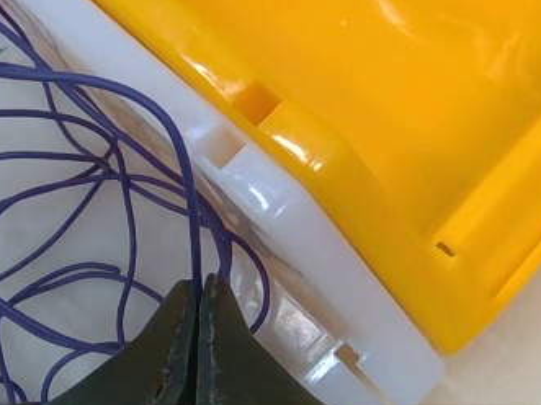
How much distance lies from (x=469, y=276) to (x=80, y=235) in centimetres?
11.6

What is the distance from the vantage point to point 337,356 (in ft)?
0.43

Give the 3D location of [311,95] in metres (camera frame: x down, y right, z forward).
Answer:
(-0.032, 0.012, 0.198)

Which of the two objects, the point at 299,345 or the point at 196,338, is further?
the point at 299,345

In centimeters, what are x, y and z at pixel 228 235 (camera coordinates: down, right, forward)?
(0.9, -1.2, 17.5)

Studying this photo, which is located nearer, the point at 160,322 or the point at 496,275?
the point at 160,322

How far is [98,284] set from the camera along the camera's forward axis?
0.19 meters

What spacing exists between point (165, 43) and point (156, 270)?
87mm

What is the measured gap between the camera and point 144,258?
19.0 centimetres

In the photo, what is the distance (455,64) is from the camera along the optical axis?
195 millimetres

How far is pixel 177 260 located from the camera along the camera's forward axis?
19.0 centimetres

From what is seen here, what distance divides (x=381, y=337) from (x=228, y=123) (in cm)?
5.2

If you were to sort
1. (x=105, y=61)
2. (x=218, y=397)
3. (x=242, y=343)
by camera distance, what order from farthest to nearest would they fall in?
(x=105, y=61)
(x=242, y=343)
(x=218, y=397)

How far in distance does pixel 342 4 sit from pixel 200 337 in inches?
5.32

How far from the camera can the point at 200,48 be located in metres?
0.12

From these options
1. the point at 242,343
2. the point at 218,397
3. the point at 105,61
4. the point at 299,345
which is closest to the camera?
the point at 218,397

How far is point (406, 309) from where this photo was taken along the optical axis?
0.427 feet

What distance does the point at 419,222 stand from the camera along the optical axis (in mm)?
183

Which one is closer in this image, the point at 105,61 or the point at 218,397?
the point at 218,397

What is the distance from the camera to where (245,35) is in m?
0.21

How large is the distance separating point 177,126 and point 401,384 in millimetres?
71

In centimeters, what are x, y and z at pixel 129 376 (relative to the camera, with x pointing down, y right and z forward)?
(2.4, -1.9, 8.8)
